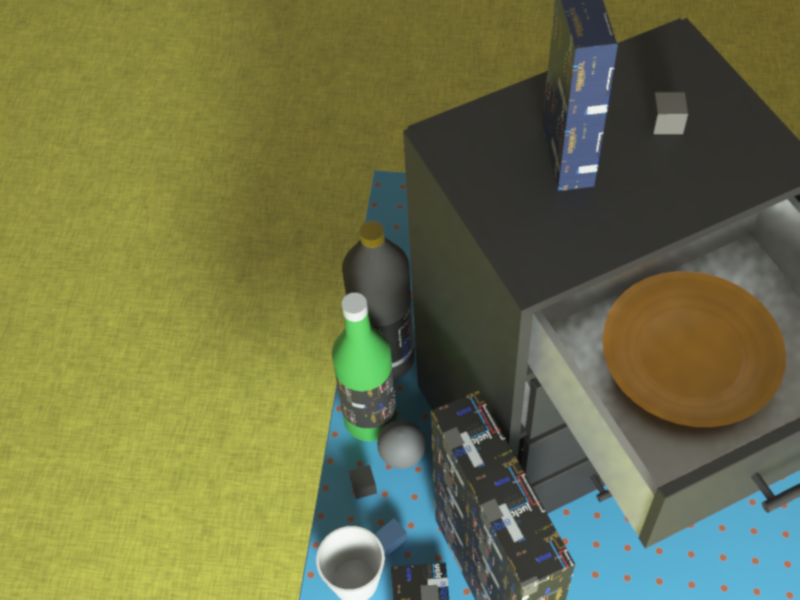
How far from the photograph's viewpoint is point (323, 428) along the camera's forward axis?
2272 mm

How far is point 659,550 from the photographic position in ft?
4.82

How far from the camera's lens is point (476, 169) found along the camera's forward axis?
1.12 meters

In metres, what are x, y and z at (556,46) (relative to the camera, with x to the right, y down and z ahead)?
(0.143, -0.232, 1.022)

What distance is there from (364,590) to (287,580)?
755 mm

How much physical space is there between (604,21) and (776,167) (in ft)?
0.89

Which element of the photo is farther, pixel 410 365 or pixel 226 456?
pixel 226 456

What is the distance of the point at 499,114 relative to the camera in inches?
45.75

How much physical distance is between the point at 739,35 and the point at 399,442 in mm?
1800

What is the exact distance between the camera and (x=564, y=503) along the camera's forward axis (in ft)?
4.87

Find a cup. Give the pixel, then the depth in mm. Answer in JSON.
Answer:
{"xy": [351, 562], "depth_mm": 1474}

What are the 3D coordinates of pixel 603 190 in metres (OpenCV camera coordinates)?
(0.201, -0.108, 1.102)

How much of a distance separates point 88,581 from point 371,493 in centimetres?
85.4

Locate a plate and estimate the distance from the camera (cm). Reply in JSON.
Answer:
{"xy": [694, 349], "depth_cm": 114.6}

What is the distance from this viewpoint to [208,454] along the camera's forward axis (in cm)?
225.1

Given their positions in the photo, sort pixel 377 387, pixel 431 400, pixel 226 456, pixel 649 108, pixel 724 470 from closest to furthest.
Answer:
pixel 724 470 → pixel 649 108 → pixel 377 387 → pixel 431 400 → pixel 226 456

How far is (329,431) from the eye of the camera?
1.58 meters

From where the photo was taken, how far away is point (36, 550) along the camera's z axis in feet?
7.07

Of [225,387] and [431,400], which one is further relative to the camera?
[225,387]
